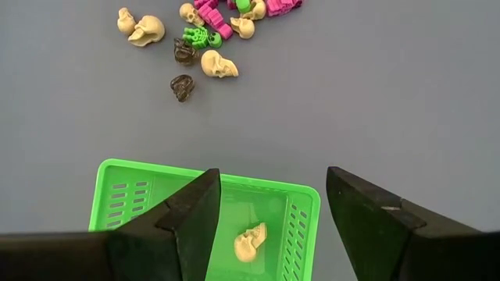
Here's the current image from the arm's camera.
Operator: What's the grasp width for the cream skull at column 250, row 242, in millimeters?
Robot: 18 mm wide.
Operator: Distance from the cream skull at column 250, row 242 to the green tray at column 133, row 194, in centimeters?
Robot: It comes to 10.2 cm.
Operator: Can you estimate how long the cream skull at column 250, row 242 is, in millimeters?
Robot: It comes to about 30 mm.
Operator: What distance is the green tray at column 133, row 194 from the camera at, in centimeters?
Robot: Roughly 20.7 cm.
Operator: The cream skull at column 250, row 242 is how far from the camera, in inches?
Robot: 7.8 in.
